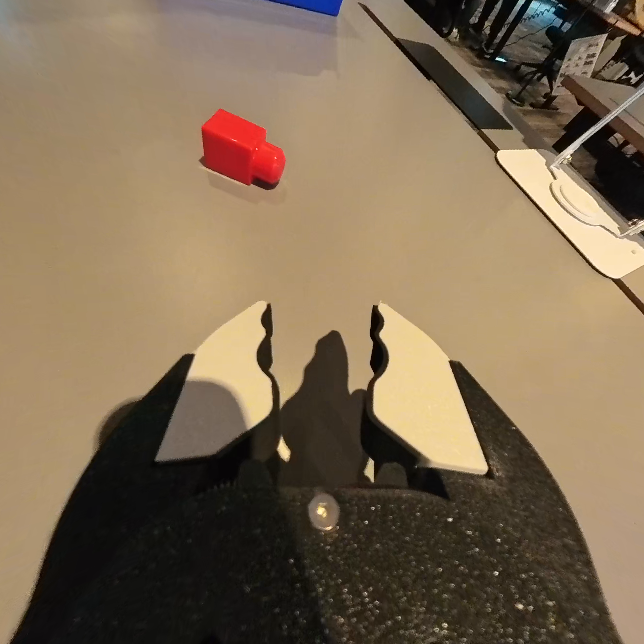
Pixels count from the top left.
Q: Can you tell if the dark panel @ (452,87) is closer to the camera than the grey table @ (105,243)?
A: No
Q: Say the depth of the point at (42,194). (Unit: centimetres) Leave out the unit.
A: 17.1
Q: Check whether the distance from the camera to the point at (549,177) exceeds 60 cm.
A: No
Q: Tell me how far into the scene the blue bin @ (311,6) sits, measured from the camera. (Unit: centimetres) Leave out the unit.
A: 42.4
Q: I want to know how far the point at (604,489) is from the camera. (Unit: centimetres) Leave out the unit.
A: 19.1
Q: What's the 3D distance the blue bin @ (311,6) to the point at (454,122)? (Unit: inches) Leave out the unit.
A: 11.6
